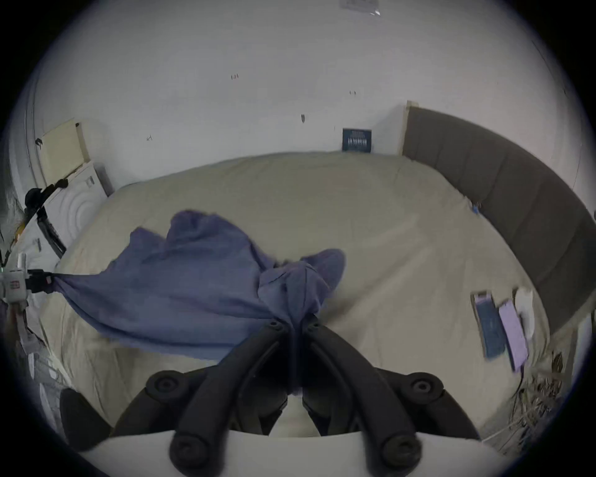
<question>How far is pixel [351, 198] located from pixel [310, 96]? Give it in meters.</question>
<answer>0.682</answer>
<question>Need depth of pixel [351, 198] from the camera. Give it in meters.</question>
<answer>0.464</answer>
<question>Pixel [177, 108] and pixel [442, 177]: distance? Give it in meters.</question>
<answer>1.366</answer>
